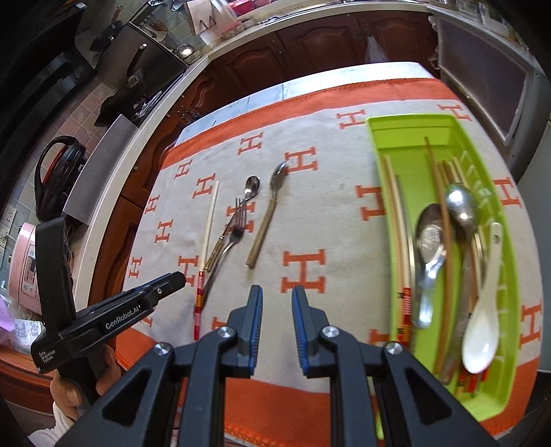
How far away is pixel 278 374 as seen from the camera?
17.4 cm

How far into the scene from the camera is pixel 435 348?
0.122 metres

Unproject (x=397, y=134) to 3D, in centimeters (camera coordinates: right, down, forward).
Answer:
(14.0, -11.9, 19.6)

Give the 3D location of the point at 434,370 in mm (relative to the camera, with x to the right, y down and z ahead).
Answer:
(133, 114, 112)

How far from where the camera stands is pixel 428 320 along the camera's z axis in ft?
0.430

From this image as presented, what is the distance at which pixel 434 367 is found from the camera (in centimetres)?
11.4

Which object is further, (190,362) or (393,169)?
(393,169)

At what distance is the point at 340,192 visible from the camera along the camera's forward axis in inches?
8.88

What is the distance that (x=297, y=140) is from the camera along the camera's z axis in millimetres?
289

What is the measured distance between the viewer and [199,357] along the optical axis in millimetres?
63

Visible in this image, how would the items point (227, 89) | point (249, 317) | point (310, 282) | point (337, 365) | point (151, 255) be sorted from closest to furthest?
point (337, 365) < point (249, 317) < point (310, 282) < point (151, 255) < point (227, 89)

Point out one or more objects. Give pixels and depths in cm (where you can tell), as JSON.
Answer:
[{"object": "pink cooker", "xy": [24, 261]}, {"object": "wooden-handled spoon", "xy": [265, 227], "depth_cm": 24.8}, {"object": "green tray", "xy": [410, 136], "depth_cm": 19.2}, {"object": "white ceramic spoon", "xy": [482, 327]}, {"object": "pale countertop", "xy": [114, 179], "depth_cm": 40.1}]

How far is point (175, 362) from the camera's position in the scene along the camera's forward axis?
0.065 metres

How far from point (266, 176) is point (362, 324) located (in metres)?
0.221

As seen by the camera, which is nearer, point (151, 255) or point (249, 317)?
point (249, 317)

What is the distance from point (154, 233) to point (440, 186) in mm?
456

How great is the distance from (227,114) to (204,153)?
137 mm

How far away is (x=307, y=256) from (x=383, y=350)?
5.91 inches
